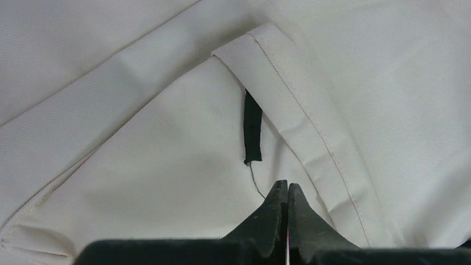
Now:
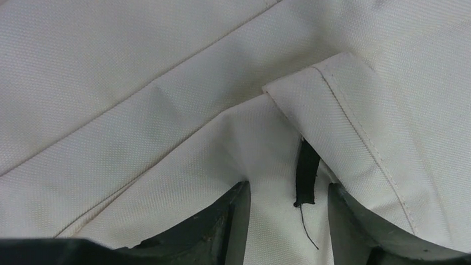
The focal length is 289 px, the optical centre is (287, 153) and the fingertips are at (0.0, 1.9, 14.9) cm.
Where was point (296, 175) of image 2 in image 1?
[243, 133]
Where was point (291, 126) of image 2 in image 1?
[237, 85]
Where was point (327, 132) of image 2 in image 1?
[267, 88]
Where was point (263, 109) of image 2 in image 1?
[213, 70]
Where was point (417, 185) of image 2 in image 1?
[340, 136]
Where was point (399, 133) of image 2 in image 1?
[320, 92]
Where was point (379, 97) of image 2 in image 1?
[301, 62]
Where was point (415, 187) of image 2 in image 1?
[339, 138]
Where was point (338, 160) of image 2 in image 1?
[277, 114]
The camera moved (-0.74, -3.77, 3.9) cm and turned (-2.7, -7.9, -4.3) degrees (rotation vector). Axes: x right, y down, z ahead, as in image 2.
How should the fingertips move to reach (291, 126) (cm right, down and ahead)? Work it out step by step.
In image 1: (237, 85)
Lens distortion: small
Corrected for the turn = (237, 85) rotated by (2.7, 7.9, 4.3) degrees = (283, 69)
Shift in y = 69 - 126 = -57 px
Pixels from centre = 69 - 153 = -84 px
Depth = (focal length · move down - pixels from centre · move ahead) / shift = (289 · (-3.77) - (-84) · 3.9) / (-57) = (-1089.53 - (-327.6)) / (-57) = -761.93 / (-57) = 13.4 cm
Right of the camera = (x - centre x) · depth / focal length = (291 - 287) · 13.4 / 289 = 0.2 cm
Down from the camera = (y - centre y) · depth / focal length = (126 - 153) · 13.4 / 289 = -1.3 cm
Offset = (right, down, depth) - fingertips = (0.2, -1.3, 13.4) - (0.0, 1.9, 14.9) = (0.2, -3.2, -1.5) cm
Between the fingers? no
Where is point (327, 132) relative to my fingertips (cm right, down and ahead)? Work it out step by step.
In image 1: (267, 88)
Lens distortion: small
Corrected for the turn = (267, 88) rotated by (2.7, 7.9, 4.3) degrees = (312, 74)
Shift in y = 74 - 132 = -58 px
Pixels from centre = 74 - 153 = -79 px
Depth = (focal length · move down - pixels from centre · move ahead) / shift = (289 · (-3.77) - (-79) · 3.9) / (-58) = (-1089.53 - (-308.1)) / (-58) = -781.43 / (-58) = 13.5 cm
Right of the camera = (x - centre x) · depth / focal length = (327 - 287) · 13.5 / 289 = 1.9 cm
Down from the camera = (y - centre y) · depth / focal length = (132 - 153) · 13.5 / 289 = -1.0 cm
Offset = (right, down, depth) - fingertips = (1.9, -1.0, 13.5) - (0.0, 1.9, 14.9) = (1.9, -2.9, -1.4) cm
Between the fingers? no
